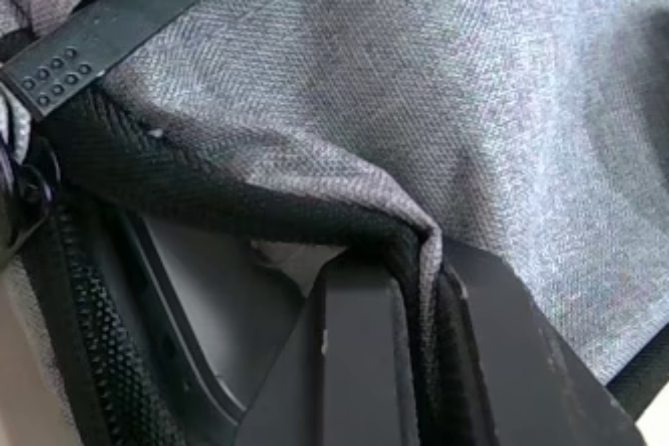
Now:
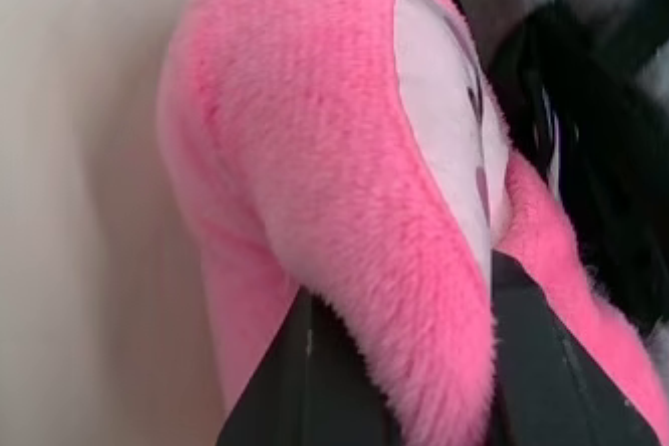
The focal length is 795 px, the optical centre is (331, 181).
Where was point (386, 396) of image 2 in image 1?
moved
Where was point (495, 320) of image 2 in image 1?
on the gripper
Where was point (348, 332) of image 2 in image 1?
on the gripper
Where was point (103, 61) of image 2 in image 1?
out of view
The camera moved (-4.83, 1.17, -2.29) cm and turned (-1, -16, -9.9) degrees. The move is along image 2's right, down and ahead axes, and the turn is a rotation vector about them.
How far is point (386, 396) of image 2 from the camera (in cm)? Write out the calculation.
Same point in image 1: it moved, so can't triangulate
Estimated depth: about 6.3 cm
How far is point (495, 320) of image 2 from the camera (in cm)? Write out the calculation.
Same point in image 1: it moves with the camera, so can't triangulate
Estimated depth: about 6.8 cm
